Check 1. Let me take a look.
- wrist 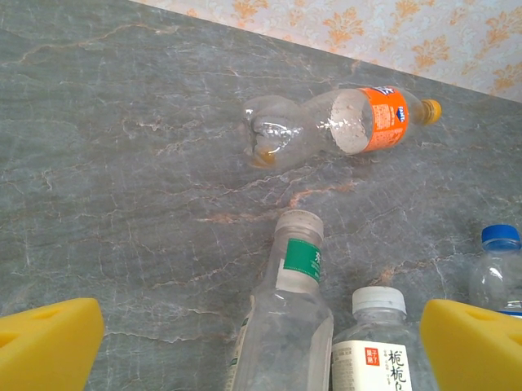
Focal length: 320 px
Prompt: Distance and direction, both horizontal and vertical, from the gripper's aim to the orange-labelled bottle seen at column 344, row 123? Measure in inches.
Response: Shift it 3.1 inches to the right and 0.0 inches up.

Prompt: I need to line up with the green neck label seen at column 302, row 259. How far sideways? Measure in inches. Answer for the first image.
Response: Estimate: 1.2 inches to the right.

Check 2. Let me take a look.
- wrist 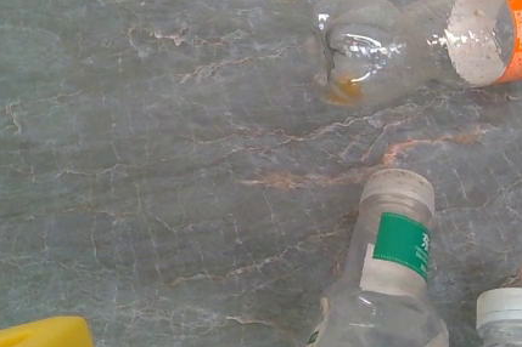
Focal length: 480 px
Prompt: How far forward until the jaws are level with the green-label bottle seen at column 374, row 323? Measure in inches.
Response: It's 3.1 inches.

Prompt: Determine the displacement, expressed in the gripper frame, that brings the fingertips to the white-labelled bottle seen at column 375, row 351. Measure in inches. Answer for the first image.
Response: The white-labelled bottle seen at column 375, row 351 is 3.1 inches to the right, 4.6 inches down and 3.2 inches forward.

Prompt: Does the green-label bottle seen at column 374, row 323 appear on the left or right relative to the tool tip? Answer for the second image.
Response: My answer: right.

